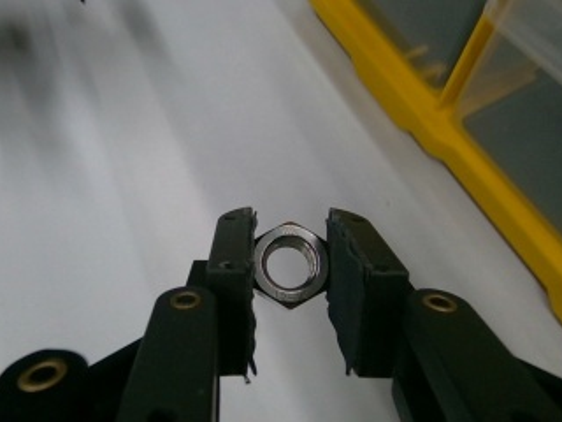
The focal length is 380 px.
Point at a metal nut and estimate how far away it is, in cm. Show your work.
Position in the image: (290, 234)
Edge pixels: (273, 229), (308, 300)
Apparent span = √((308 − 273)² + (300 − 229)²) = 79 px
Real span ≈ 2.0 cm
Depth = focal length × real span ÷ apparent span = 380 × 2.0 ÷ 79 = 9.6 cm
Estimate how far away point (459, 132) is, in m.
0.194
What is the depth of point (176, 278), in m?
0.206
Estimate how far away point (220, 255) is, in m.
0.081
